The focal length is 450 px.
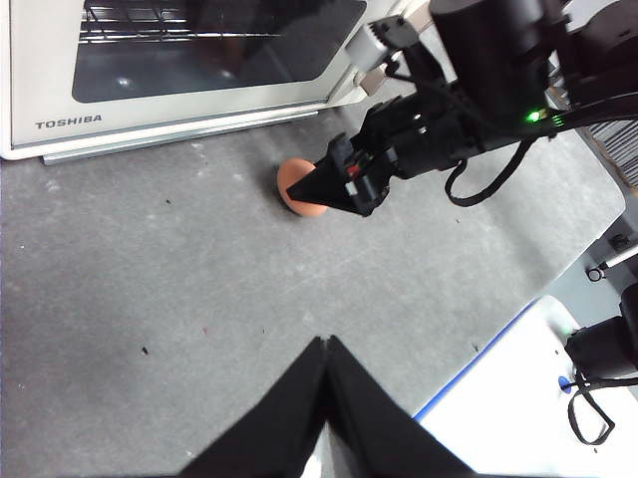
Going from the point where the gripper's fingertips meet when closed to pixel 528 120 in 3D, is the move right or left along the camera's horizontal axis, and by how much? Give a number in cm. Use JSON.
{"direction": "right", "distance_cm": 13.1}

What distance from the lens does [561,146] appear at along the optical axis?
829 mm

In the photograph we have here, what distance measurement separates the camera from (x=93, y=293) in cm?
30.6

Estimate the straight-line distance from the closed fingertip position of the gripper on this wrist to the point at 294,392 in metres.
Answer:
0.035

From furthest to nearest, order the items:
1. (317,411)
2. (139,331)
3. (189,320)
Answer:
1. (189,320)
2. (139,331)
3. (317,411)

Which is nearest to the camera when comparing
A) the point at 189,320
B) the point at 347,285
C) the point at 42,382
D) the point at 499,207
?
the point at 42,382

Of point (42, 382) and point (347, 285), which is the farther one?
point (347, 285)

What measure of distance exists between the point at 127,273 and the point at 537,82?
0.301m

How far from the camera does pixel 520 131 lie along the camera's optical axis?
0.302 meters

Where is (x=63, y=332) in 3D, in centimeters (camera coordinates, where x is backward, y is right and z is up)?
(-28.6, -16.5, -5.8)

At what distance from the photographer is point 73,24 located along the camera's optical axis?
23.5 centimetres

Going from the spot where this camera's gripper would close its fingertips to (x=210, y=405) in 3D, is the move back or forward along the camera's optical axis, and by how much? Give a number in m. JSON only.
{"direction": "forward", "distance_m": 0.186}

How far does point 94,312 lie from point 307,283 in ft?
0.552

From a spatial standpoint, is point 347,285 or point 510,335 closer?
point 347,285

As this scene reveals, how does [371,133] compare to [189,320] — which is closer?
[189,320]

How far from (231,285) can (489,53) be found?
245mm

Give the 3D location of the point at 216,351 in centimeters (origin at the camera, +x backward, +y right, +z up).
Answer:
(-32.9, -8.0, -8.1)

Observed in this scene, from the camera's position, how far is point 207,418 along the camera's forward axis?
30.5cm

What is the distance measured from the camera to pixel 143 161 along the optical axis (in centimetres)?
37.3

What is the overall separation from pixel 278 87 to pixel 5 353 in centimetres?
28.6

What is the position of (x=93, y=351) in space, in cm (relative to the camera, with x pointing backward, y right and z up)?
(-28.9, -14.8, -7.1)

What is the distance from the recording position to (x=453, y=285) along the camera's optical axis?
1.620 feet

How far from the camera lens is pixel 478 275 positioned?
525mm

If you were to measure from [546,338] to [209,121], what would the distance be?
440 mm

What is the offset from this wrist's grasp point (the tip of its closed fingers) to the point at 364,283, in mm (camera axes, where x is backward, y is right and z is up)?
(-308, 35, -12)

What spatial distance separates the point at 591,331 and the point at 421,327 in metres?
0.230

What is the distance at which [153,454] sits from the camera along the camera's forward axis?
279mm
